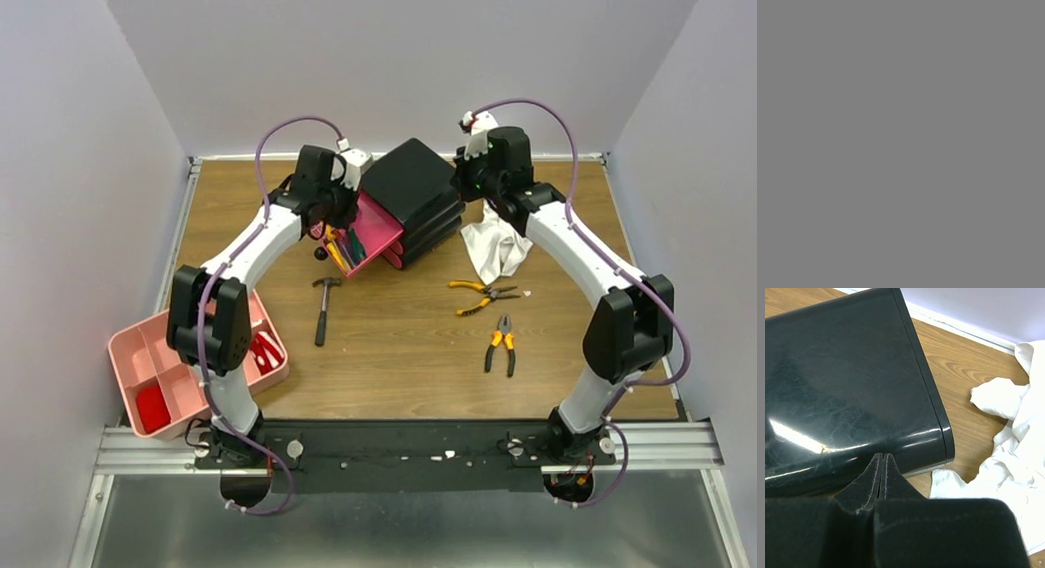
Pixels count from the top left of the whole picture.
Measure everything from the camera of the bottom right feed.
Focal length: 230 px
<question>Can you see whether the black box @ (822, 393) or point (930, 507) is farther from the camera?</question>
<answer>black box @ (822, 393)</answer>
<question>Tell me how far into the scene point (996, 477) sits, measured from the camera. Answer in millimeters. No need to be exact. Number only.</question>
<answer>319</answer>
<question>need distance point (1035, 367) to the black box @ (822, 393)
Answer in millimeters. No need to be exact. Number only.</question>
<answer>319</answer>
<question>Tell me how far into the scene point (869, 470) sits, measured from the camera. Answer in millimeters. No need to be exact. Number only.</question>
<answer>112</answer>
